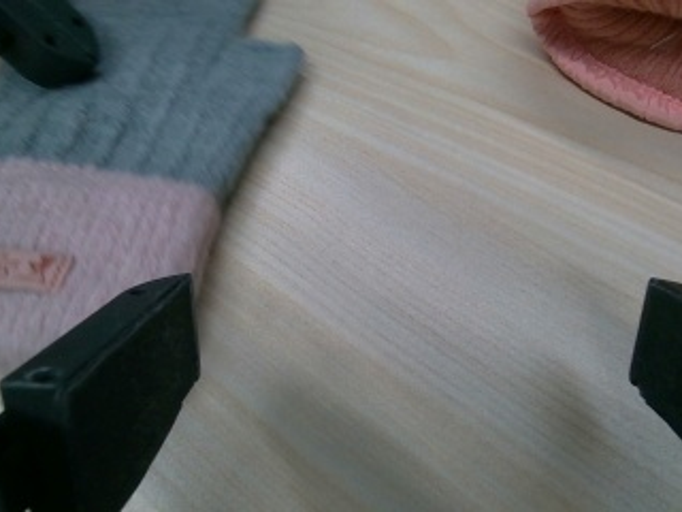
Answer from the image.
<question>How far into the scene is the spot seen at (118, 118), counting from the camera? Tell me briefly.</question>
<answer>It's 14.9 cm away.</answer>
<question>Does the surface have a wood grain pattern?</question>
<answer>Yes, it does.</answer>
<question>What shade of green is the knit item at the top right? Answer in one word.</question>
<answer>Pink</answer>
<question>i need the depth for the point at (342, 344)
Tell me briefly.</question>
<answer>Around 11.9 cm.</answer>
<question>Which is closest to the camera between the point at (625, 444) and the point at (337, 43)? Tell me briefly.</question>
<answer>The point at (625, 444), I think.</answer>
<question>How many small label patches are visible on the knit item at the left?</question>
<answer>There is one small label patch.</answer>
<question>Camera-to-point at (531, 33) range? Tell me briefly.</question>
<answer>Looks like 16.4 cm.</answer>
